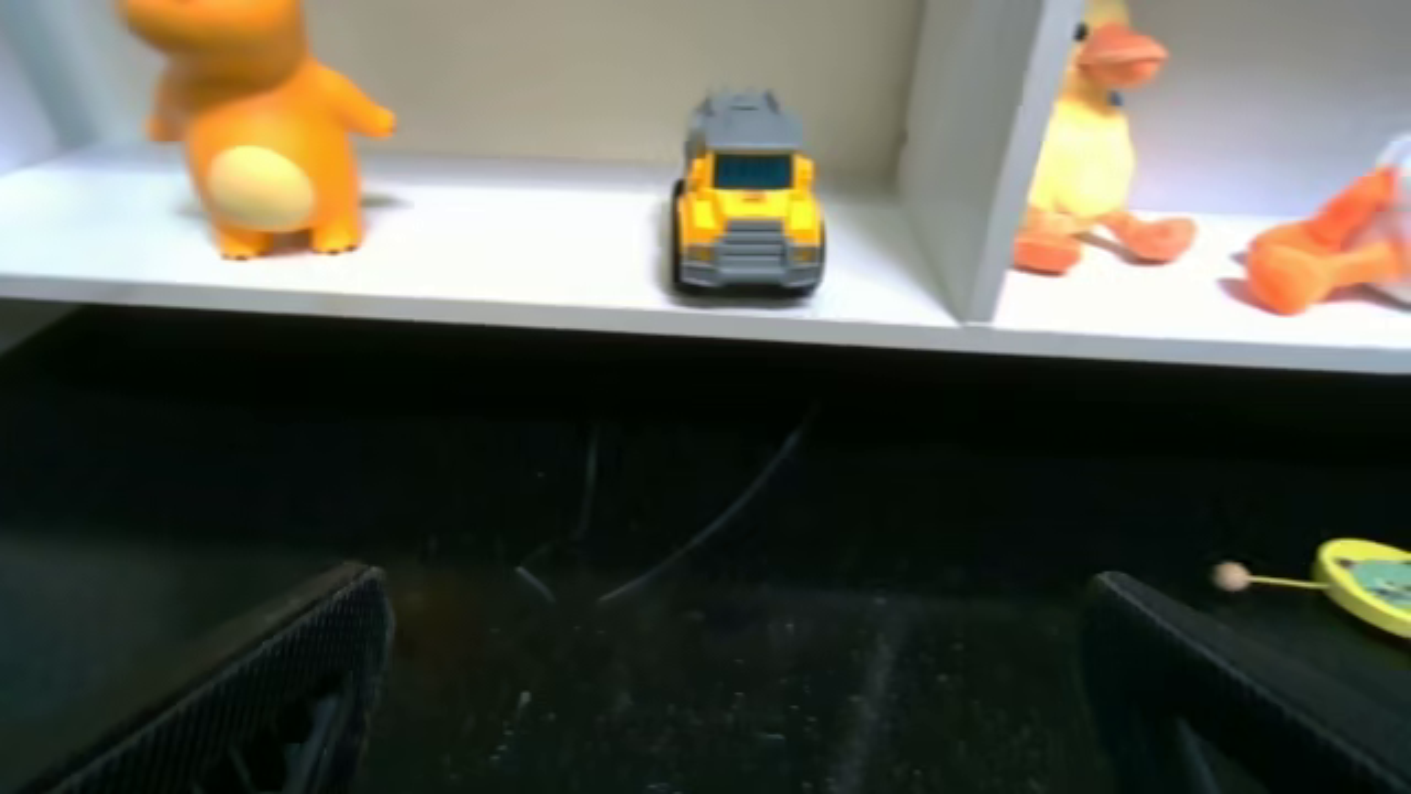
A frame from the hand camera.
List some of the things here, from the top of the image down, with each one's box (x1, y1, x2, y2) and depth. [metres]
1. orange dinosaur toy: [119, 0, 395, 260], 0.292 m
2. yellow duck plush toy: [1014, 0, 1195, 276], 0.330 m
3. yellow toy truck: [670, 93, 825, 298], 0.270 m
4. orange and white plush toy: [1248, 135, 1411, 315], 0.304 m

